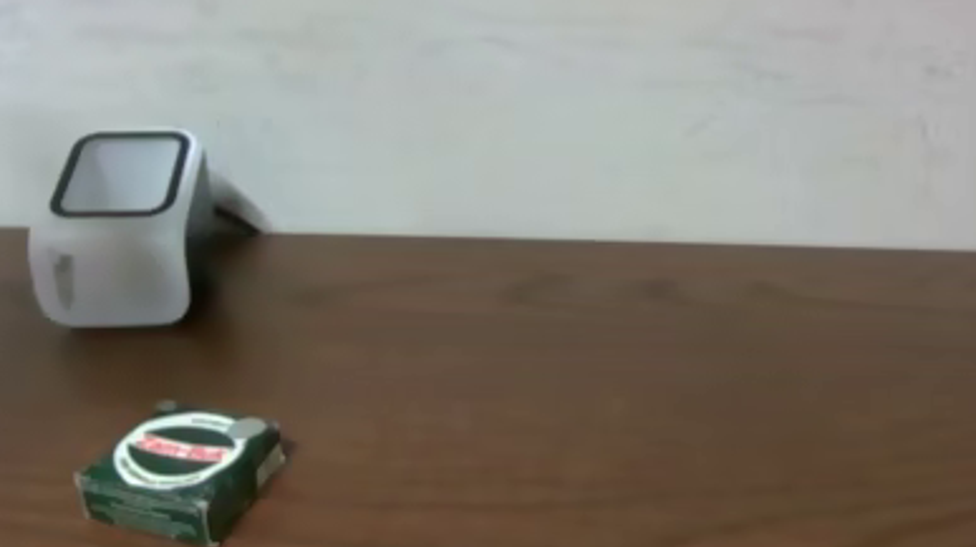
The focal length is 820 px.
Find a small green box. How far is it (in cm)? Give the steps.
Position in the image: (175, 482)
Opposite edges: (99, 460), (261, 487)
Apparent size = sqrt((261 - 99)^2 + (487 - 460)^2) = 164 px
Physical size ≈ 6.7 cm
Depth = focal length * physical size / apparent size = 820 * 6.7 / 164 = 33.5 cm
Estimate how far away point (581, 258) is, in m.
0.588
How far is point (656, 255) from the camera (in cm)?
59.4
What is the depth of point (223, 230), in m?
0.617
